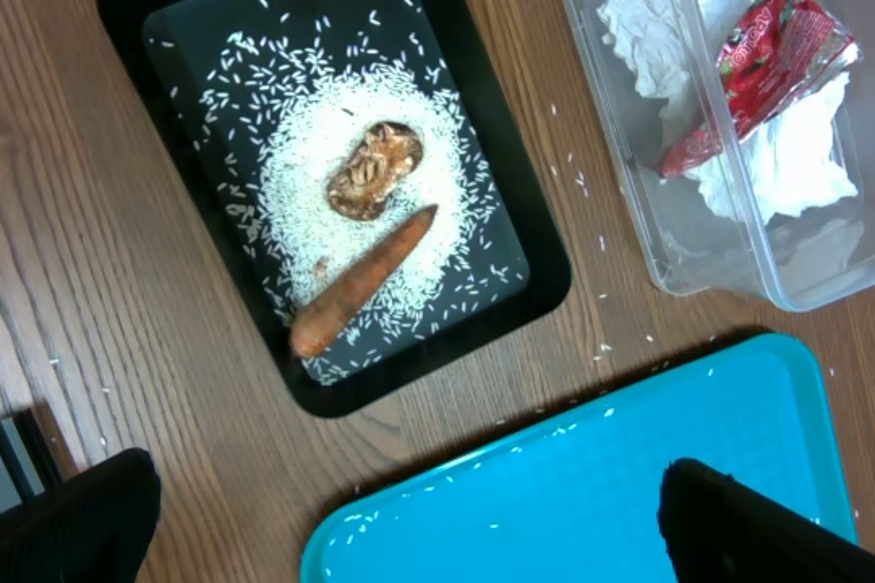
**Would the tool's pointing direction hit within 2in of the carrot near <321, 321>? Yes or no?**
No.

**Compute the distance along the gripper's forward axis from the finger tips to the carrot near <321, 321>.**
8in.

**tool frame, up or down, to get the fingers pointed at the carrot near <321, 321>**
Down.

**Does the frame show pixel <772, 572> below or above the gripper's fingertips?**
Below.

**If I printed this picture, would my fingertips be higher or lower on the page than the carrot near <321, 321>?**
Lower.

